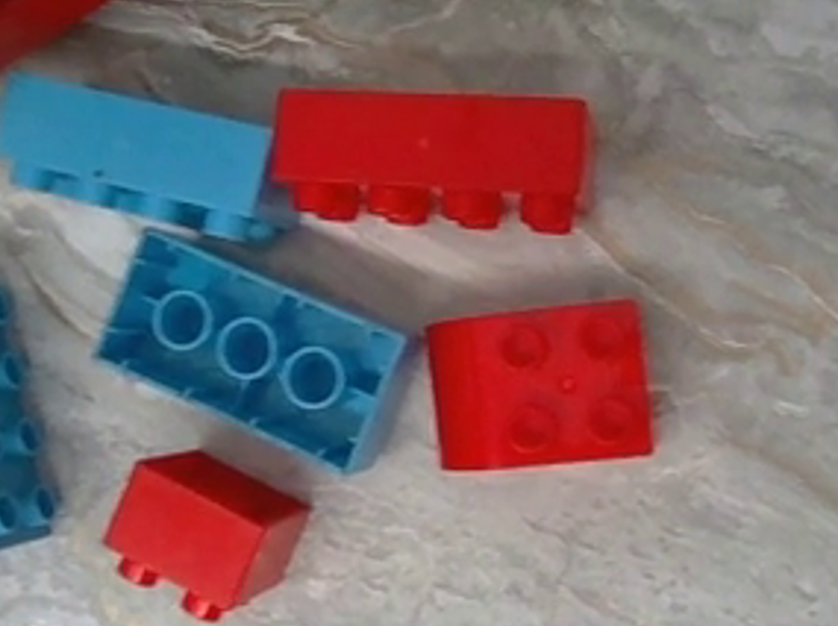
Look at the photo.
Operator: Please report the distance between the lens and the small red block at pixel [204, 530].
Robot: In camera coordinates, the small red block at pixel [204, 530] has a depth of 23.3 cm.
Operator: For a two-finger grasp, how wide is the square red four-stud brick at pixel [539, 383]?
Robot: To fit around the square red four-stud brick at pixel [539, 383], the fingers should spread 4.4 cm.
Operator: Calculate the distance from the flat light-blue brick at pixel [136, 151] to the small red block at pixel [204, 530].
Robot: The distance separating the flat light-blue brick at pixel [136, 151] and the small red block at pixel [204, 530] is roughly 8.0 cm.
